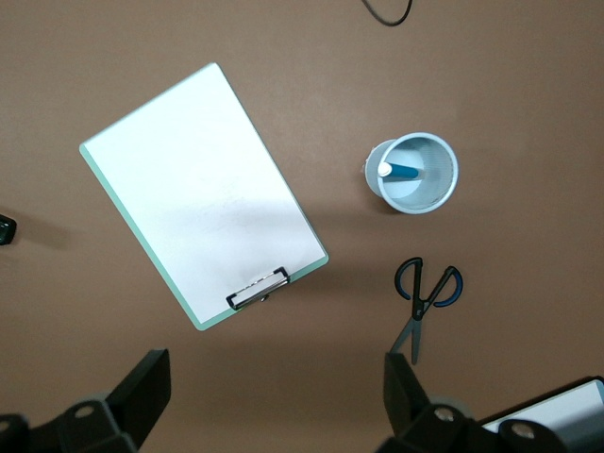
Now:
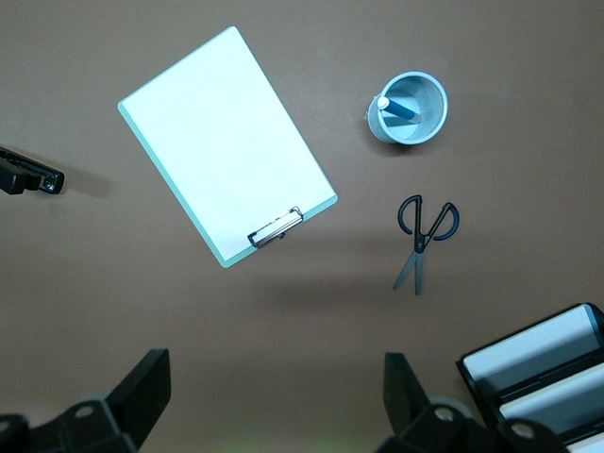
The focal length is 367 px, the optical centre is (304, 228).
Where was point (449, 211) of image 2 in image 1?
[452, 276]
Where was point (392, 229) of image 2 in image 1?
[388, 293]
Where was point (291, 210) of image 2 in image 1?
[275, 271]
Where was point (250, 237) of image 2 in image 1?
[229, 299]
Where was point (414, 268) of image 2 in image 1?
[411, 336]
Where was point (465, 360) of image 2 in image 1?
hidden
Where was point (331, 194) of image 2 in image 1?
[321, 255]
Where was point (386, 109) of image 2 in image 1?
[388, 175]
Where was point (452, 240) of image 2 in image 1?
[454, 306]
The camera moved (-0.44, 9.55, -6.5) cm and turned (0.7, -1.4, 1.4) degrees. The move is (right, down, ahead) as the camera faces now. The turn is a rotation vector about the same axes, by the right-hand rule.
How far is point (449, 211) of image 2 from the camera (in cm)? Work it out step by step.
Same point in image 1: (452, 276)
Lens distortion: small
Without the rotation = (452, 276) rotated by (-0.7, 1.4, -1.4) degrees = (464, 277)
Parallax in y = 277 − 211 = 66 px
Pixels from centre = 277 − 228 = 49 px
Depth = (focal length × move down − pixels from centre × move ahead) / parallax = (367 × 9.55 − 49 × (-6.5)) / 66 = (3504.85 − (-318.5)) / 66 = 3823.35 / 66 = 57.9 cm
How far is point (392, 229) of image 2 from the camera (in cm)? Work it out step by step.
Same point in image 1: (388, 293)
Lens distortion: small
Without the rotation = (388, 293) rotated by (-0.7, 1.4, -1.4) degrees = (399, 296)
Parallax in y = 296 − 229 = 67 px
Pixels from centre = 296 − 228 = 68 px
Depth = (focal length × move down − pixels from centre × move ahead) / parallax = (367 × 9.55 − 68 × (-6.5)) / 67 = (3504.85 − (-442)) / 67 = 3946.85 / 67 = 58.9 cm
